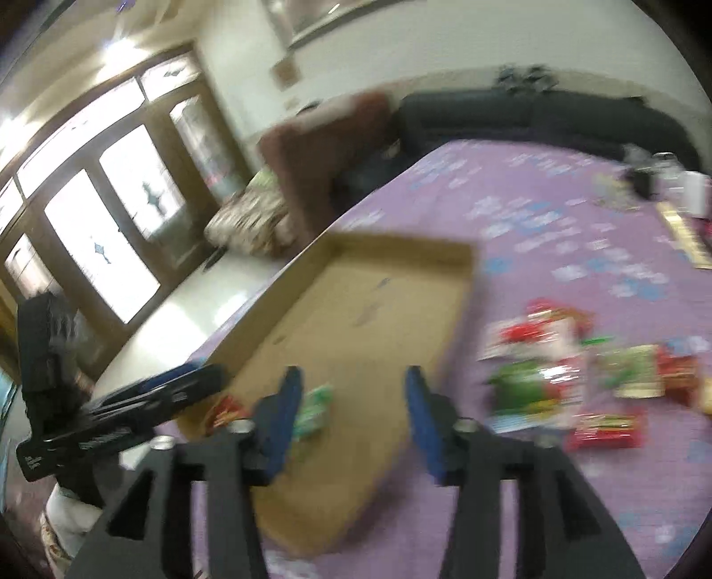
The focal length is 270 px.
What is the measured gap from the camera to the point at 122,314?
2056mm

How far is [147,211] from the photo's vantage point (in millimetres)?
2044

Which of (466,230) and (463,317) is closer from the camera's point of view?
(463,317)

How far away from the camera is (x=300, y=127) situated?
42.83 inches

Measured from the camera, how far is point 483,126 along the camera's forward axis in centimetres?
106.2

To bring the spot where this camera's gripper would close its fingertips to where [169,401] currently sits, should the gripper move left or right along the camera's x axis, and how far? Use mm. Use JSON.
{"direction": "left", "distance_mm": 98}

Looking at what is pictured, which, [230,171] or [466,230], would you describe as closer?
[466,230]

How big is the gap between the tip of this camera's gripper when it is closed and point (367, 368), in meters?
0.099

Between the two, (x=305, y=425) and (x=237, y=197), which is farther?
(x=237, y=197)

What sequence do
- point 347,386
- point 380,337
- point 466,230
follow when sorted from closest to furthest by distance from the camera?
point 347,386 → point 380,337 → point 466,230

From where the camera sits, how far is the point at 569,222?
26.6cm

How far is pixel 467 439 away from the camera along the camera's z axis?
66 mm

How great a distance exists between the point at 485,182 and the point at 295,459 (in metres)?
0.477

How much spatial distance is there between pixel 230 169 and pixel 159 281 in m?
1.476

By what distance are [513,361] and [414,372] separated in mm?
126

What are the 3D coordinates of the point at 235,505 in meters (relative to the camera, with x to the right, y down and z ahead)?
(-0.026, 0.045, 0.044)

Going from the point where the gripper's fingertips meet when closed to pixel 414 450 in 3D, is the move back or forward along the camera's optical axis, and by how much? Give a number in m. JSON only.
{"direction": "forward", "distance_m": 0.039}

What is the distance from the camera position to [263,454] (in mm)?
63

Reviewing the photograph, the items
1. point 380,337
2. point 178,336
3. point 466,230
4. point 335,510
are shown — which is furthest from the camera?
point 178,336

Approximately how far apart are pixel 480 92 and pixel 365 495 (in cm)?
158.9

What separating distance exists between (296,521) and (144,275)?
2965 millimetres

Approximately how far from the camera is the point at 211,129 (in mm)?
2266

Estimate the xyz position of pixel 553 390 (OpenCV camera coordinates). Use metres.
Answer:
(0.133, 0.059, 0.140)

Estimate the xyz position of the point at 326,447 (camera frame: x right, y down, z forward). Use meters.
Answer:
(-0.021, 0.110, 0.185)

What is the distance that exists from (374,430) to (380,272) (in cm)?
17.7

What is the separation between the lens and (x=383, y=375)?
0.709ft

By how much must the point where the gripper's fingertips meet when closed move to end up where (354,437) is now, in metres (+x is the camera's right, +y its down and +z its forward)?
(-0.001, 0.064, 0.056)
